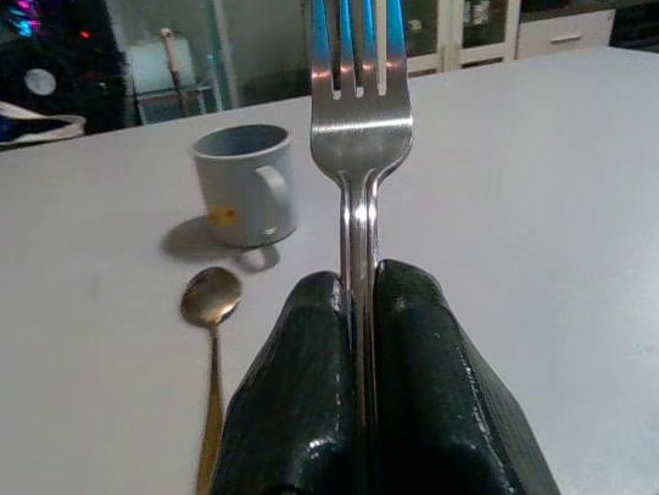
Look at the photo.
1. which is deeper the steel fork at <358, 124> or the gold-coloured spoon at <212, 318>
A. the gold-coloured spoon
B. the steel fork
A
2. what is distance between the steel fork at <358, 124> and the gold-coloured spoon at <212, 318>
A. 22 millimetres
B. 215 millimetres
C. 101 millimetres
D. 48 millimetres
B
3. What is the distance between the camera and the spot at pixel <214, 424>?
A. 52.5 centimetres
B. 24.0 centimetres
B
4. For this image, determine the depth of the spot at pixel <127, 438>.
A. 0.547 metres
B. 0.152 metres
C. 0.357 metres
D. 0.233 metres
D
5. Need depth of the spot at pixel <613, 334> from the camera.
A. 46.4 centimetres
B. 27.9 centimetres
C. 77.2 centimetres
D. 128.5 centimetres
B
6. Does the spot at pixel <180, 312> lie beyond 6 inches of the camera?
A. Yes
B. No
A
